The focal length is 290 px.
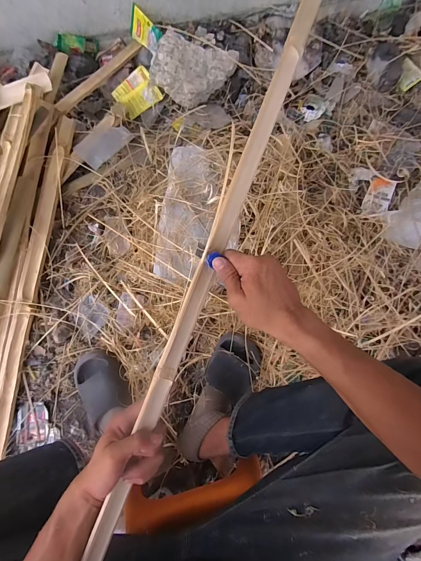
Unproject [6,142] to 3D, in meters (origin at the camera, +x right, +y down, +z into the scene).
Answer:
(-0.473, -0.317, 0.654)

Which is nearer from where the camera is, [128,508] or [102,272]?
[128,508]

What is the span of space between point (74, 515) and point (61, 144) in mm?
795

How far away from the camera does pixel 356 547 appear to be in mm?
355

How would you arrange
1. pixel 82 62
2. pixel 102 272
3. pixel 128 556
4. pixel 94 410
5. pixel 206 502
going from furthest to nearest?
pixel 82 62, pixel 102 272, pixel 94 410, pixel 206 502, pixel 128 556

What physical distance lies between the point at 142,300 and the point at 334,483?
52.8 cm

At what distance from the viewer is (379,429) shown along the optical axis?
33.3 cm

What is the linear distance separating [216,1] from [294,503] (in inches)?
47.13

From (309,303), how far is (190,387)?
34.8 centimetres

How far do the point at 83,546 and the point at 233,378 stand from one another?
40.8 centimetres

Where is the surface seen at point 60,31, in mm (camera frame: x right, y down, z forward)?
(-425, -696, 819)

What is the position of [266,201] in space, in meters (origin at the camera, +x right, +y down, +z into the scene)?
(0.130, -0.182, 0.688)

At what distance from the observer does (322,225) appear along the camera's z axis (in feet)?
2.314

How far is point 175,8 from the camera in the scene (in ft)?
2.783

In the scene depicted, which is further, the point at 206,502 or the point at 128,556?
the point at 206,502

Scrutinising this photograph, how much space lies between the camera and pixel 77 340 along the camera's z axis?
68.2 centimetres

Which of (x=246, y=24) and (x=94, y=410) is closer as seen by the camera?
(x=94, y=410)

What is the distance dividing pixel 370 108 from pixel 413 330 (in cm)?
65.6

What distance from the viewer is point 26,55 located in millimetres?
852

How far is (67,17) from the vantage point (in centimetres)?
79.9

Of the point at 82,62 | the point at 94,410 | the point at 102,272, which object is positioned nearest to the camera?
the point at 94,410

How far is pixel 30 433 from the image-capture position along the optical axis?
623 millimetres

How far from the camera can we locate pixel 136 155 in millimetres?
806
